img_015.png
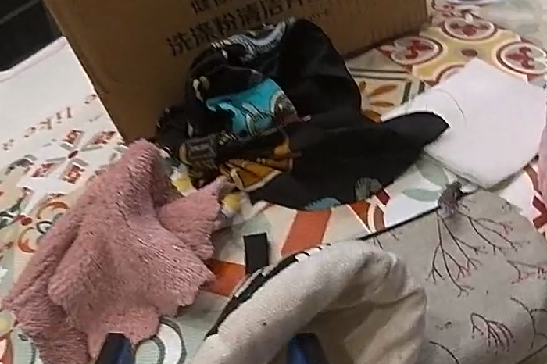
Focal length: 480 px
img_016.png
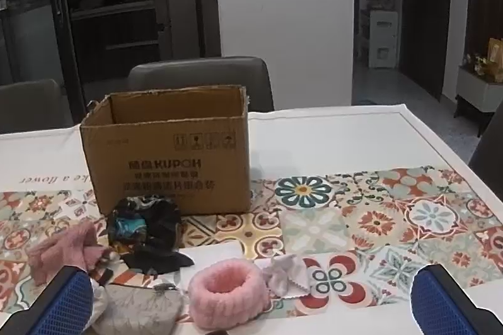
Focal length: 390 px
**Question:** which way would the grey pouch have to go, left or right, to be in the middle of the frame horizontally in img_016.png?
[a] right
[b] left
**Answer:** a

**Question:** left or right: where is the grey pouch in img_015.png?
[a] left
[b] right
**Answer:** b

